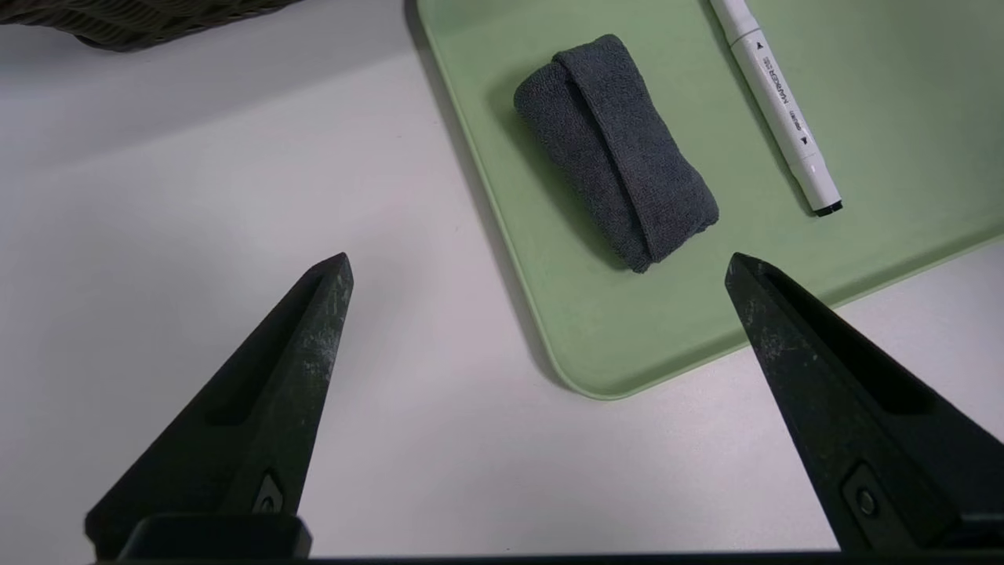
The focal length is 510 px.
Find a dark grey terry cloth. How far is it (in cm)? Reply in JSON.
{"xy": [580, 100], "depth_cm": 25.4}
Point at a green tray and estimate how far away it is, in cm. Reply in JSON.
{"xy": [890, 61], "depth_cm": 32.0}
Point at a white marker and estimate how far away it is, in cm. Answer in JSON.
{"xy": [743, 36], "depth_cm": 29.4}
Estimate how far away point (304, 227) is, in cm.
27.6
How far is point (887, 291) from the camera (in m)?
0.308
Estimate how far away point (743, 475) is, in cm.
29.0
